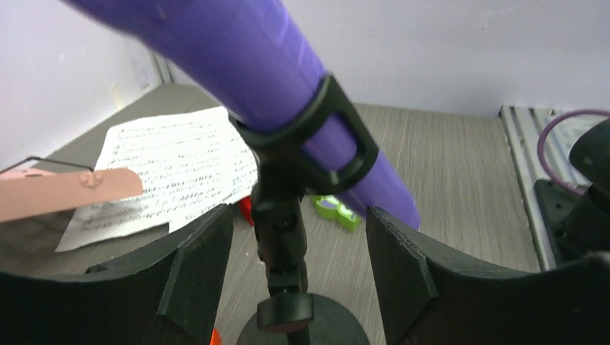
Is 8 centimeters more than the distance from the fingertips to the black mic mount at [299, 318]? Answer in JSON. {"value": true}
